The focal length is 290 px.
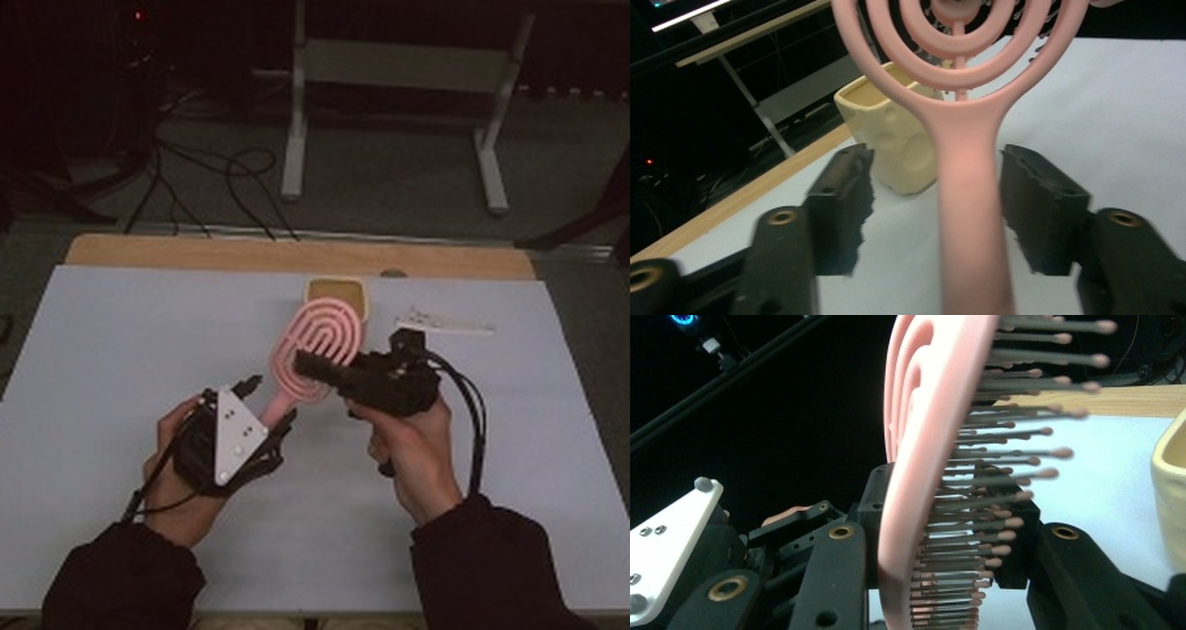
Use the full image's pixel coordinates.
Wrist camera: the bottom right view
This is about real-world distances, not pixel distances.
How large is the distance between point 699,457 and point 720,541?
3.205 ft

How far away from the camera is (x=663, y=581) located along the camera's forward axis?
0.127m

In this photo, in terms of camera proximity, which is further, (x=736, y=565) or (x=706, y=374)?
(x=706, y=374)

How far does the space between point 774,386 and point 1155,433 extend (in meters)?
1.035

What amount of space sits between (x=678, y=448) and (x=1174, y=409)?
1.197 m

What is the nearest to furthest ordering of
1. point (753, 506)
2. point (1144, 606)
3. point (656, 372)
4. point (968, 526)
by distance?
point (1144, 606)
point (968, 526)
point (656, 372)
point (753, 506)

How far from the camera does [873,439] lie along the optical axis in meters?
1.227

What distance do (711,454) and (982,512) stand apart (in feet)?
3.660

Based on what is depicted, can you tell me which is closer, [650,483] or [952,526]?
[952,526]

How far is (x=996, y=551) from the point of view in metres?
0.076

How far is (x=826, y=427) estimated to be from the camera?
1.120 metres

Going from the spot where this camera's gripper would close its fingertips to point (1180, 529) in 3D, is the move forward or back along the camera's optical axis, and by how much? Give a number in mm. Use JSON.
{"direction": "forward", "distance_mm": 58}

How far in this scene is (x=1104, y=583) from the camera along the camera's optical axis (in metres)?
0.056

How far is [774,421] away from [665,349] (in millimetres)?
354

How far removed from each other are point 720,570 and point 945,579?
5.59 inches

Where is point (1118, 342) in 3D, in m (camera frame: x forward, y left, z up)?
(1.216, -0.907, 0.554)

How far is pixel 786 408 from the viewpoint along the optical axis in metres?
1.032

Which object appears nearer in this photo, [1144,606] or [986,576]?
[1144,606]

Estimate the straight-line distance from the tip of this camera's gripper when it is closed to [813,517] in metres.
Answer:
0.101

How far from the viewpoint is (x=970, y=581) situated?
0.079m

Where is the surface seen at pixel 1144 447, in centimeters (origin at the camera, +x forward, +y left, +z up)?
(30.7, -25.7, 2.7)

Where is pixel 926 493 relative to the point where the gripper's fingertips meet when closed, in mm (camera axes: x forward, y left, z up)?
(-52, 5, 2)

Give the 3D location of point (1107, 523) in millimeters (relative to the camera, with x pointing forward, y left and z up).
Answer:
(265, -188, -48)

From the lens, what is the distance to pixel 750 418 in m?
0.982

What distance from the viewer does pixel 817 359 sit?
1.034 m

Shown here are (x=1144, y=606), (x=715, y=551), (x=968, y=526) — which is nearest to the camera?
(x=1144, y=606)

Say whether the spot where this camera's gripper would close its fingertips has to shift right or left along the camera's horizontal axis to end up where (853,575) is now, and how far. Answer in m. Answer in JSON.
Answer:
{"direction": "left", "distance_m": 0.020}
